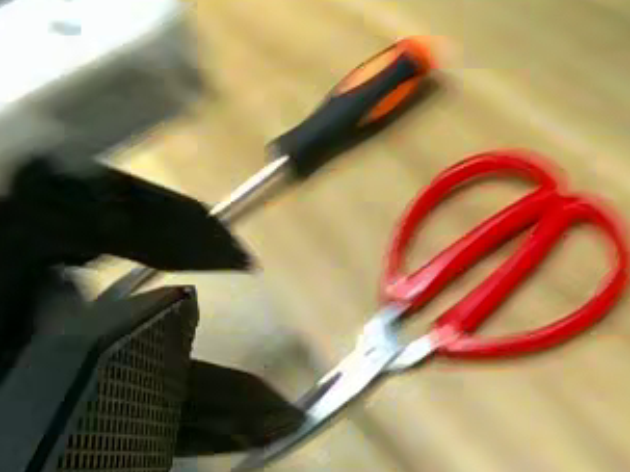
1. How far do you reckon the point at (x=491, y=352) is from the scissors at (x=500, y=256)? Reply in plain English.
The distance from the point at (x=491, y=352) to the scissors at (x=500, y=256) is 0.05 m.
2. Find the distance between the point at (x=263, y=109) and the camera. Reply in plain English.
The camera is separated from the point at (x=263, y=109) by 0.44 m.
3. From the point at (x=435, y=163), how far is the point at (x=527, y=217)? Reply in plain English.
The actual distance between the point at (x=435, y=163) and the point at (x=527, y=217) is close to 0.06 m.
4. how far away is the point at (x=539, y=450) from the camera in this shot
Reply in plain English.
The point at (x=539, y=450) appears at a camera distance of 0.29 m.
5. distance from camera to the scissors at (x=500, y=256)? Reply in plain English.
The estimated depth of the scissors at (x=500, y=256) from the camera is 0.34 m.
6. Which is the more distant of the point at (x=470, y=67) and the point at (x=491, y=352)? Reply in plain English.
Between the point at (x=470, y=67) and the point at (x=491, y=352), the greater distance from the camera belongs to the point at (x=470, y=67).
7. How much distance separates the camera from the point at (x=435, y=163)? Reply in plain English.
The distance from the camera to the point at (x=435, y=163) is 0.38 m.
